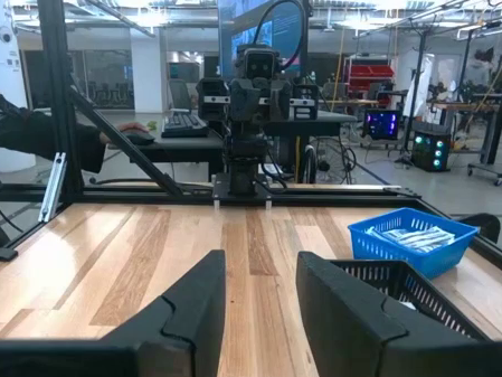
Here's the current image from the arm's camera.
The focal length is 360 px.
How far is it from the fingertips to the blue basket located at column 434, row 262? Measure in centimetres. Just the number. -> 42.1
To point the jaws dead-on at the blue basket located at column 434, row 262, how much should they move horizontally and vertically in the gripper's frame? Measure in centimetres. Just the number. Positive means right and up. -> (+24.4, -17.0)
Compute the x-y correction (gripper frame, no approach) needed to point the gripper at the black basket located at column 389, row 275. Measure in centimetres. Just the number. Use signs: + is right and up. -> (+17.5, -16.9)
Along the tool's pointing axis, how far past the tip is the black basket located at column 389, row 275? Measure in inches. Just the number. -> 10.5
